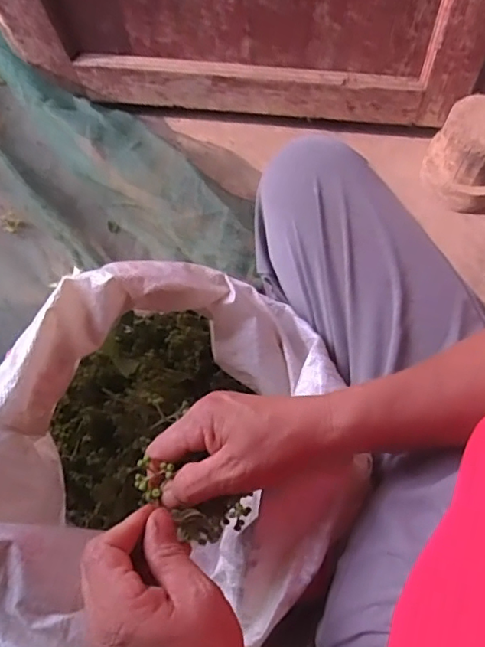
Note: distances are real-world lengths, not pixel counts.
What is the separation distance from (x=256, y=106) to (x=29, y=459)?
0.78 meters

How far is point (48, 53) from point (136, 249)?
12.96 inches

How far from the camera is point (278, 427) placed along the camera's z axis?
327mm

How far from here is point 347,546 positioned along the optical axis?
36.5cm

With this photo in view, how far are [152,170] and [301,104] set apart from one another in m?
0.29

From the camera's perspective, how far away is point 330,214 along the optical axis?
1.559ft

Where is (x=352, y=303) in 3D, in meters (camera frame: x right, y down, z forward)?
(0.102, -0.011, 0.464)

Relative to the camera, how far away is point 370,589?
315mm

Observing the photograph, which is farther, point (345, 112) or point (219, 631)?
point (345, 112)

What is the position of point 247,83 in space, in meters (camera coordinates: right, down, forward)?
(0.022, -0.390, 0.974)

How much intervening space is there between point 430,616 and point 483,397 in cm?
13.8

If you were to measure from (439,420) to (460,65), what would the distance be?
2.434 ft

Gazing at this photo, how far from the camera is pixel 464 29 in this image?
0.81 metres

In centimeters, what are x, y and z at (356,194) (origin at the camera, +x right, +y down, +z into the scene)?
(10.5, -10.5, 47.1)

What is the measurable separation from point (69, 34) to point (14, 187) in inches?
9.96

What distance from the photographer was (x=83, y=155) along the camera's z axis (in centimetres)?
101.3

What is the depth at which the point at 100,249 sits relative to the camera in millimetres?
1011

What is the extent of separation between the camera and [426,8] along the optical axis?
2.662 feet

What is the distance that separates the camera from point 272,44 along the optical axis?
0.91m
